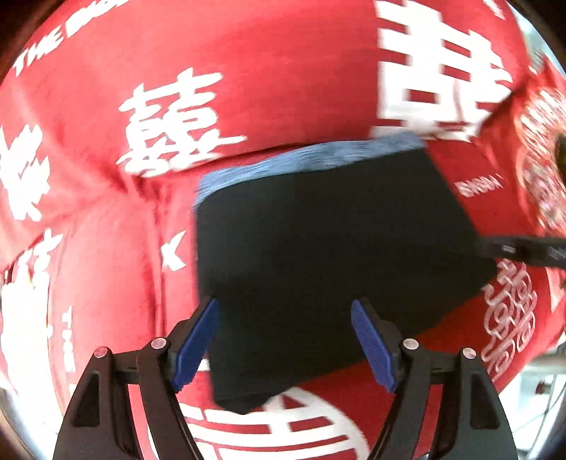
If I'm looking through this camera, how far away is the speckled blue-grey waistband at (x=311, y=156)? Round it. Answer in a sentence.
The depth is 0.19 m.
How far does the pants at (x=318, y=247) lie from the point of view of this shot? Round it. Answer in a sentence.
It's 0.16 m away.
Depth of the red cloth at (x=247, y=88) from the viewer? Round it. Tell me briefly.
Estimated at 0.20 m.
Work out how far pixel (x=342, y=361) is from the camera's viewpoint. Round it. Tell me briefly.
Looks like 0.13 m.
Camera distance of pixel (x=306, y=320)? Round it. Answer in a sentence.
That's 0.14 m.
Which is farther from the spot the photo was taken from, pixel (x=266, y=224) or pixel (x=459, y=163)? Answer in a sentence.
That would be pixel (x=459, y=163).
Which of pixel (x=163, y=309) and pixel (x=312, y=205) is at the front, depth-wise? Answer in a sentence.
That would be pixel (x=312, y=205).
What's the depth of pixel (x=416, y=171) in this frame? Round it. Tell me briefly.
About 0.18 m.
